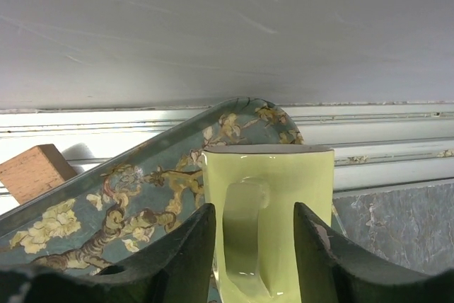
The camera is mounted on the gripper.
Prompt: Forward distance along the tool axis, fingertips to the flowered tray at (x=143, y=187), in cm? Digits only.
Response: 4.9

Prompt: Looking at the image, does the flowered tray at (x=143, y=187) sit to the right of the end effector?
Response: No

